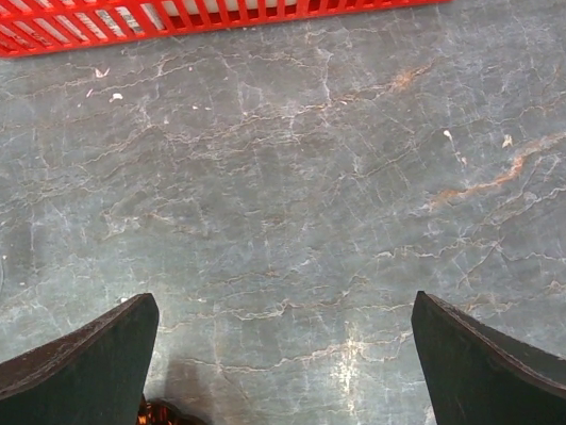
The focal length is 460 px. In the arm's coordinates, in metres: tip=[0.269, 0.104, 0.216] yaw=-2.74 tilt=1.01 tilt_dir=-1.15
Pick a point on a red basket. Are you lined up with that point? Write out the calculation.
Red basket: at (20, 26)
Where the gripper would land if it went straight down: (295, 306)
Gap right in the image ≈ -0.191 m
Gap up in the image ≈ 0.200 m
Image right, in the arm's axes = (cos(yaw), sin(yaw)) = (cos(-2.74), sin(-2.74)) = (-0.920, -0.391)
Image up, in the arm's axes = (-sin(yaw), cos(yaw)) = (0.391, -0.920)
Move = gap right · image right + gap up · image up = -0.191 · (-0.920, -0.391) + 0.200 · (0.391, -0.920) = (0.254, -0.109) m
New position = tip + move = (0.269, 0.104) + (0.254, -0.109) = (0.523, -0.005) m
Distance to move = √(0.254² + (-0.109)²) = 0.276 m
Lined up (within 0.02 m)? 0.276 ≥ 0.02, so no
